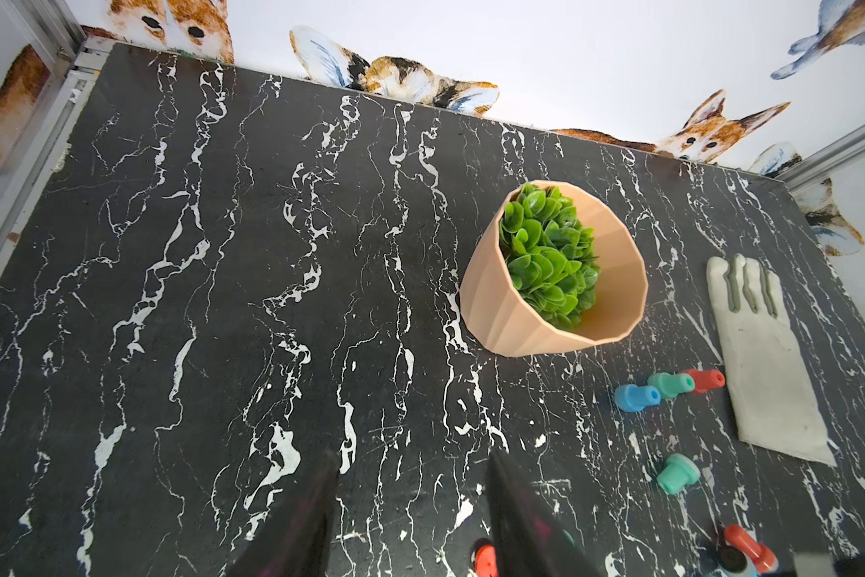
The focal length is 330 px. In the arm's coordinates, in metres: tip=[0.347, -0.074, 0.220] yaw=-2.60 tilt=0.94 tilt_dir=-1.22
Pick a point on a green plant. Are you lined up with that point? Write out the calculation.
Green plant: pixel (546, 245)
Spot straight below the gripper: (352, 457)
Offset right in the picture: about 0.120 m
Offset up in the picture: about 0.134 m
Picture right, in the arm's axes = (cos(yaw), sin(yaw)) = (cos(-2.60), sin(-2.60)) = (-0.857, -0.516)
Picture up, in the arm's axes = (-sin(yaw), cos(yaw)) = (0.516, -0.857)
Move = offset right * picture right + offset up * picture up = 0.120 * (-0.857, -0.516) + 0.134 * (0.516, -0.857) = (-0.034, -0.177) m
Goal = tip + move = (0.347, -0.074) + (-0.034, -0.177) = (0.313, -0.251) m
Distance to move = sqrt((-0.034)^2 + (-0.177)^2) = 0.180 m
Lined up (within 0.02 m)? 0.180 >= 0.02, so no
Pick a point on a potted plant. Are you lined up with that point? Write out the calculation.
Potted plant: pixel (556, 283)
Spot straight below the gripper: (352, 457)
Offset right in the picture: about 0.137 m
Offset up in the picture: about 0.114 m
Picture right, in the arm's axes = (cos(yaw), sin(yaw)) = (cos(-2.60), sin(-2.60)) = (-0.857, -0.516)
Picture up, in the arm's axes = (-sin(yaw), cos(yaw)) = (0.516, -0.857)
Move = offset right * picture right + offset up * picture up = 0.137 * (-0.857, -0.516) + 0.114 * (0.516, -0.857) = (-0.059, -0.168) m
Goal = tip + move = (0.347, -0.074) + (-0.059, -0.168) = (0.288, -0.242) m
Distance to move = sqrt((-0.059)^2 + (-0.168)^2) = 0.178 m
Lined up (within 0.02 m)? 0.178 >= 0.02, so no
